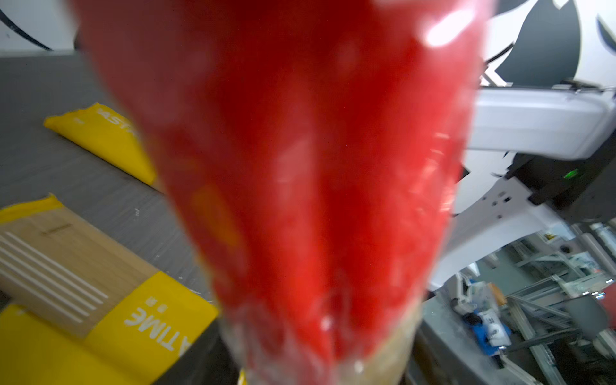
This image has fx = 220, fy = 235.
Prompt: How much more distant than the point at (207,350) is the point at (69,26), in cm? Round it. Leave out the unit.
Response: 36

Prompt: Is the point at (394,368) nearer to the camera than the point at (504,342), or the other way round?
Response: point at (394,368)

Prompt: Is it the point at (80,285) or the point at (492,365) that's farther from the camera?
Response: point at (492,365)

Prompt: Judging from the image, how far is the point at (207,350) from the point at (69,26), in cm? Round it. Leave out the unit.
Response: 67

Prompt: Need depth of the point at (184,325) from the camera. Measure in cm. Round it. Leave out the unit.
Response: 22

Prompt: what is distance between the point at (492,365) and the point at (80,285)
Measure in cm. Round it. Leave out the unit.
Response: 88

